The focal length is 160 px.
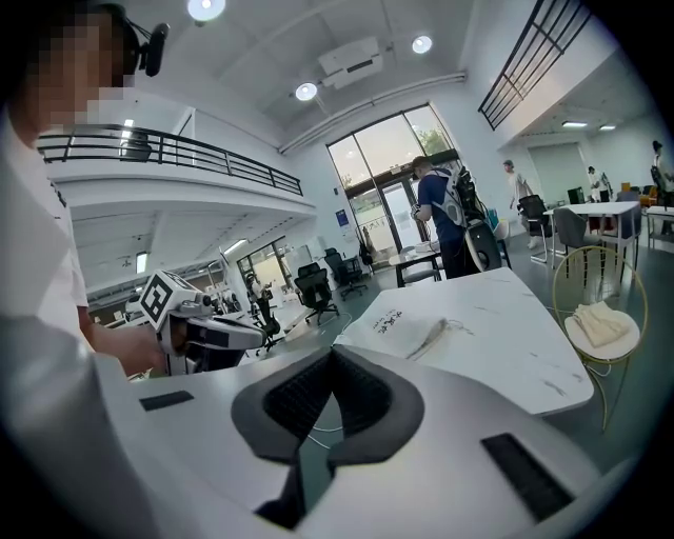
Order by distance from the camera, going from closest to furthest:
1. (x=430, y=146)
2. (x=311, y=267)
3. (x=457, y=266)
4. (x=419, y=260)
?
(x=457, y=266) → (x=419, y=260) → (x=311, y=267) → (x=430, y=146)

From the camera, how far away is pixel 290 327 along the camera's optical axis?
3.11 m

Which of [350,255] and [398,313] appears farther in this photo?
[350,255]

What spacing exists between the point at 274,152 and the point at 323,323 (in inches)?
198.91

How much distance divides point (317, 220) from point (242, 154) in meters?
2.82

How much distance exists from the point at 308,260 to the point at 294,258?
1.482ft

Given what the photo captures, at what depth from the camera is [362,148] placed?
429.7cm

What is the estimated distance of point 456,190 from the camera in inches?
37.59

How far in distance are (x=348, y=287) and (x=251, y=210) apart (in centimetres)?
289.9

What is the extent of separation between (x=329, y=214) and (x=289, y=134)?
10.116 ft

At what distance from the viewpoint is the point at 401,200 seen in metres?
4.24

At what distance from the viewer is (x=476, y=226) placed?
3.138 ft

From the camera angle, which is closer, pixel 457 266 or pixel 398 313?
pixel 398 313

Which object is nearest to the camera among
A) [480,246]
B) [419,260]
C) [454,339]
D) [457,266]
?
[454,339]

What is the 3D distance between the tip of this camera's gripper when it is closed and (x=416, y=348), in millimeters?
410

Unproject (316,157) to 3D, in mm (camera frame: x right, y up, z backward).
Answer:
(-570, 3591, -4633)

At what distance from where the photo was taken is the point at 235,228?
152.91 inches

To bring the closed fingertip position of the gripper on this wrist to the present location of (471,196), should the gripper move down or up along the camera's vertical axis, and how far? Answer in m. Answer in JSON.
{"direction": "up", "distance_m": 0.586}

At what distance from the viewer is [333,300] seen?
12.226 ft

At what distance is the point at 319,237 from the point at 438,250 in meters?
3.79

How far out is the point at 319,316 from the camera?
2753 millimetres

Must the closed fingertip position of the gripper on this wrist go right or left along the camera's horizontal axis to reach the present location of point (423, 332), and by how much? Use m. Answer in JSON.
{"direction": "right", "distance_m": 0.266}

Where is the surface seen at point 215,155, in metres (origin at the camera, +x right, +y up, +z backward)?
(-2.231, 2.097, -2.220)

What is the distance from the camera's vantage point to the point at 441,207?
1108mm

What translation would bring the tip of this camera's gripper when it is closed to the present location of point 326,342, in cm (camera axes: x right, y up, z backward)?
(-8.6, -99.2, -194.8)

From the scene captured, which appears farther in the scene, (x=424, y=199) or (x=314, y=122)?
(x=314, y=122)

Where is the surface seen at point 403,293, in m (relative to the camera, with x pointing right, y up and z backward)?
(0.389, -0.149, -0.835)
